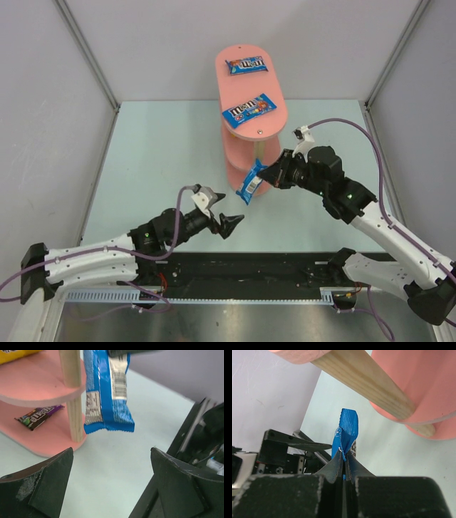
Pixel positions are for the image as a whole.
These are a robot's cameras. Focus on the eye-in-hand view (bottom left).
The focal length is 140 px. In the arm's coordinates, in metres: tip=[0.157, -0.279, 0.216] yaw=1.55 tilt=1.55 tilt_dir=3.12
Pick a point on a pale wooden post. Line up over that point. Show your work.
Pale wooden post: pixel (75, 418)
Spot straight below the gripper: (101, 499)
Offset right in the image ≈ -0.068 m
Offset up in the image ≈ 0.131 m
Image right, in the arm's axes = (cos(yaw), sin(yaw)) = (cos(1.55), sin(1.55)) = (0.021, 1.000)
Image up, in the arm's axes = (-sin(yaw), cos(yaw)) = (-1.000, 0.021)
Move = offset right × image right + offset up × image up = -0.068 × (0.021, 1.000) + 0.131 × (-1.000, 0.021) = (-0.132, -0.065) m
Target = tip + move = (0.157, -0.279) + (-0.132, -0.065) = (0.025, -0.344) m
Distance to move = √((-0.132)² + (-0.065)²) = 0.147 m
Already lined up (within 0.02 m)? 0.147 ≥ 0.02, so no
